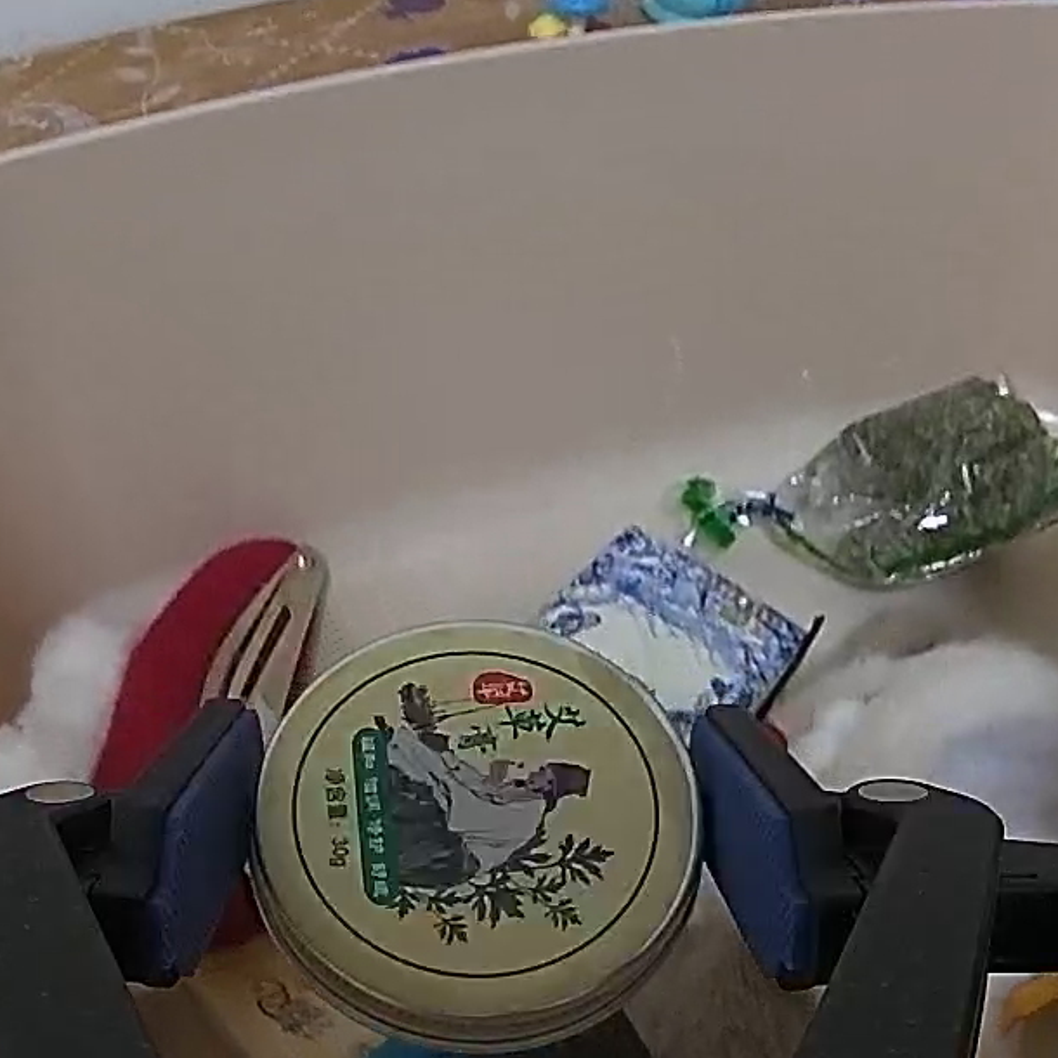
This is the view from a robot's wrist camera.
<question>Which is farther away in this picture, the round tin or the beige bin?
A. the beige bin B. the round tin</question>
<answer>A</answer>
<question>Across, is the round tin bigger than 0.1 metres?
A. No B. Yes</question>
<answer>A</answer>
